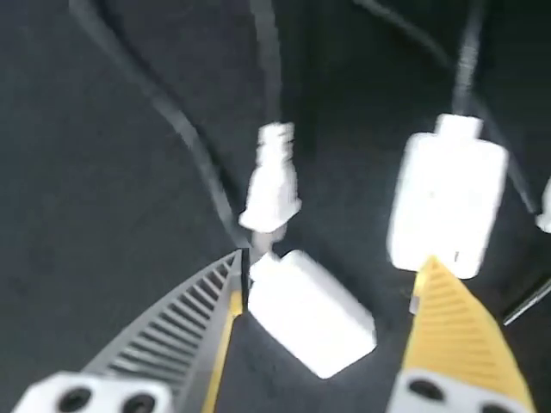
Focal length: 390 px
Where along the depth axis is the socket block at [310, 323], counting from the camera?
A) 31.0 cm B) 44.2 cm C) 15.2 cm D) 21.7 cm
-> C) 15.2 cm
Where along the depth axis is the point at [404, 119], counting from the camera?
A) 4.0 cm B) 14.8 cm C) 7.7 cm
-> B) 14.8 cm
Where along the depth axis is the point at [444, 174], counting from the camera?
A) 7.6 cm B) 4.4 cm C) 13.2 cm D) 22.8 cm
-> C) 13.2 cm
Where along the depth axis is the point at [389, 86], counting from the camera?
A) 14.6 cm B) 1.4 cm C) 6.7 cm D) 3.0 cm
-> A) 14.6 cm
